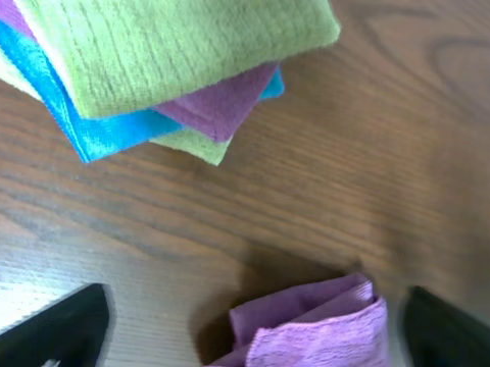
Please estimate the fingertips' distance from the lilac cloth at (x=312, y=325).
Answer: 155 millimeters away.
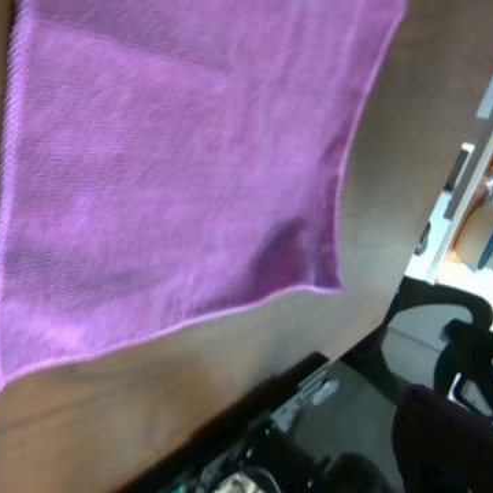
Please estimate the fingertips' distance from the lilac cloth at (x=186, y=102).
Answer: 175 millimeters away.
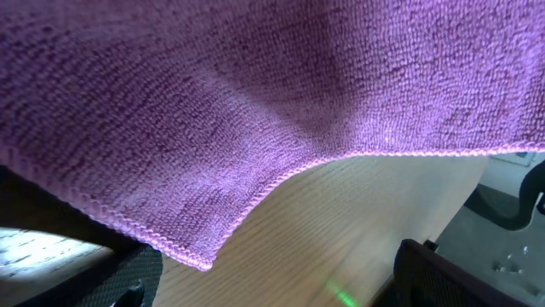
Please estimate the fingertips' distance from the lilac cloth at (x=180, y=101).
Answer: 57 millimeters away.
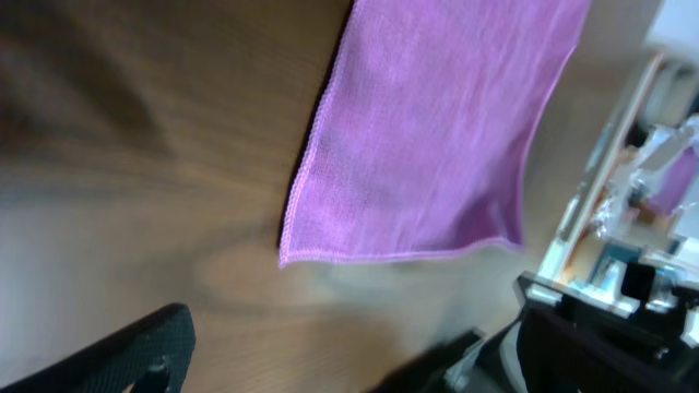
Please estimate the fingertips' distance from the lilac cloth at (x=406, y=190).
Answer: 180 millimeters away.
